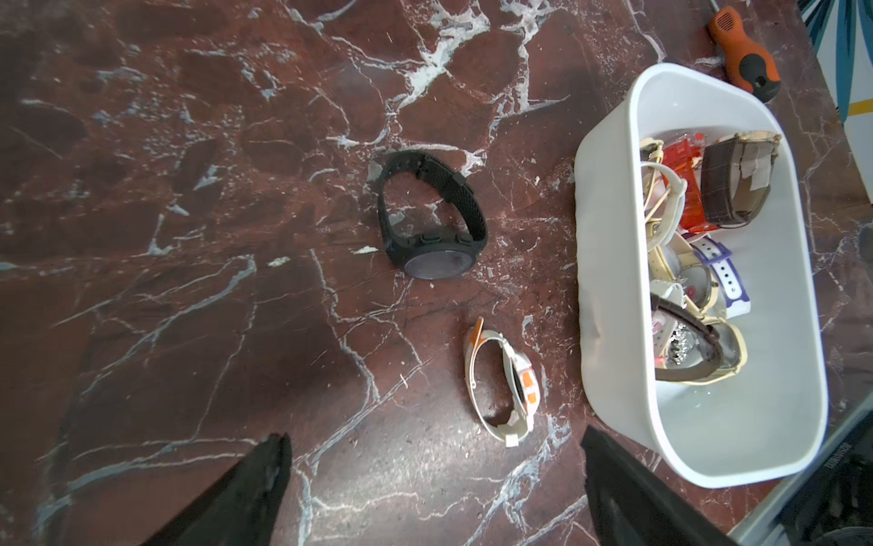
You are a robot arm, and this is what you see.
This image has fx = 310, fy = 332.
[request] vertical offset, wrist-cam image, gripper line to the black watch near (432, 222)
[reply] 0.9 inches up
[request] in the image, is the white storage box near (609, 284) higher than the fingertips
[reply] yes
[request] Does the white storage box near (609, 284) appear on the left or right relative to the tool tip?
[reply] right
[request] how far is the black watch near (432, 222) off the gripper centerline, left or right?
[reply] 0.1 inches left
